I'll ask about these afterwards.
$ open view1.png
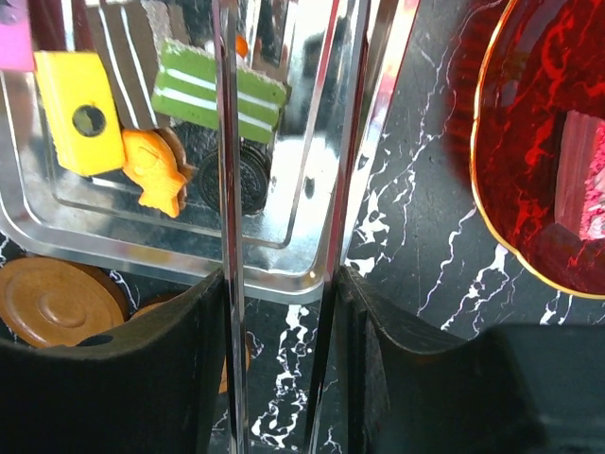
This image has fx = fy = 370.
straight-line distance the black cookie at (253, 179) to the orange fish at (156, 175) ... 6.2 centimeters
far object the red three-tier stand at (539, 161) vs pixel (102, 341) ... the red three-tier stand at (539, 161)
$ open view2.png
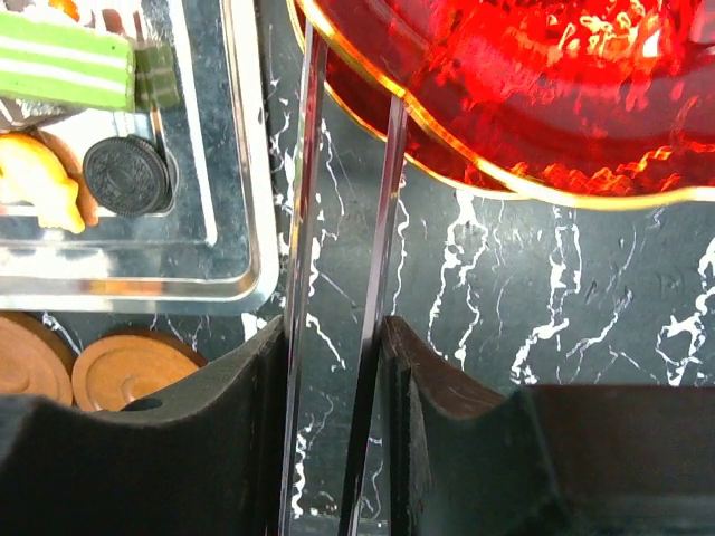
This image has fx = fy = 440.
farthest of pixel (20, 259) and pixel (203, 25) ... pixel (20, 259)
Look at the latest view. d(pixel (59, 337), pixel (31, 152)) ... 14.0 centimeters
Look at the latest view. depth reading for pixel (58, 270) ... 29.1 centimeters
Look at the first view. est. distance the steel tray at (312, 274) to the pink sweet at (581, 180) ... 17.9 centimeters
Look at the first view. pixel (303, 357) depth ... 32.8 centimeters
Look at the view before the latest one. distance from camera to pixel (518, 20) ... 19.8 centimeters
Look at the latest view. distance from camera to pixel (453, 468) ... 5.5 centimeters
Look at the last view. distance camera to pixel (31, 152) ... 24.3 centimeters
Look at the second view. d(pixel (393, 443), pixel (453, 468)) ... 4.1 centimeters
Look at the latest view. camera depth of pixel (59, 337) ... 31.6 centimeters
